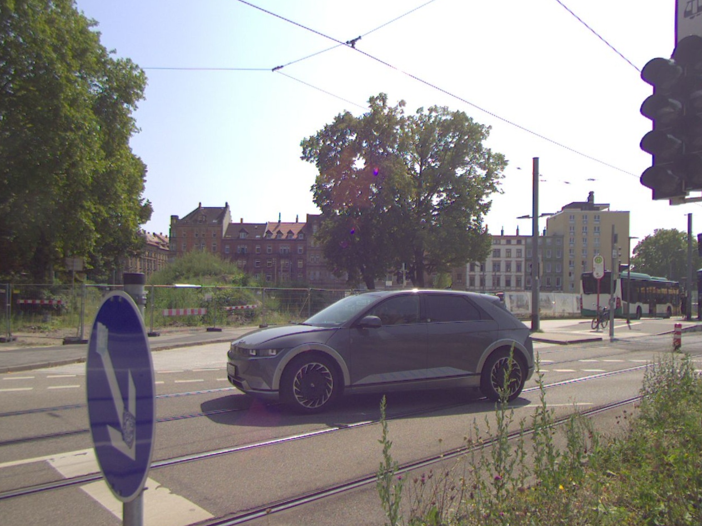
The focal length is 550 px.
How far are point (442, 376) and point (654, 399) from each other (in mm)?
2746

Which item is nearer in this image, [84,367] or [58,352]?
[84,367]

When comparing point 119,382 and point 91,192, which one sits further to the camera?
point 91,192

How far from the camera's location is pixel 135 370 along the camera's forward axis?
34.2 ft

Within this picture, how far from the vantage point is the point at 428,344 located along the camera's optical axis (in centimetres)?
755

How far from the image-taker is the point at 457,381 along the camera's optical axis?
7.84m

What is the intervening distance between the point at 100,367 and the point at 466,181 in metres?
52.4

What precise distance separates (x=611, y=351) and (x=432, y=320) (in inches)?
354

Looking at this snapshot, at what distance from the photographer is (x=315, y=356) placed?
6947 mm

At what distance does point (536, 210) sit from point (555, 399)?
17353 millimetres

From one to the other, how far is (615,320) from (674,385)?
24972mm

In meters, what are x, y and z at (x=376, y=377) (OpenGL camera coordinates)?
(0.34, -1.45, -7.19)

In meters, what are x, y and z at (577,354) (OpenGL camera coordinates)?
(5.65, -2.21, -13.86)

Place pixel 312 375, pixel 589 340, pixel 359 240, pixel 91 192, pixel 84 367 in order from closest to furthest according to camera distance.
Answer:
1. pixel 312 375
2. pixel 84 367
3. pixel 589 340
4. pixel 91 192
5. pixel 359 240

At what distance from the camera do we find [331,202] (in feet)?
180

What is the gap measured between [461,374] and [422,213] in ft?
147

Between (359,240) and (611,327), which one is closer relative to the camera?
(611,327)

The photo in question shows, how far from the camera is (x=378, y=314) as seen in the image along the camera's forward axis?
742 centimetres

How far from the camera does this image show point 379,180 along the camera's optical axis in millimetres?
48482

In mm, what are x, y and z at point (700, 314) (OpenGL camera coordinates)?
(21535, -3074, -34725)

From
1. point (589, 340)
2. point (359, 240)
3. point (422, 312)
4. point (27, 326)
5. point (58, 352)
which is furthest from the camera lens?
point (359, 240)

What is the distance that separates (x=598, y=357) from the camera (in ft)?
43.0

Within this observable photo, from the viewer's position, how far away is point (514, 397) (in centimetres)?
785
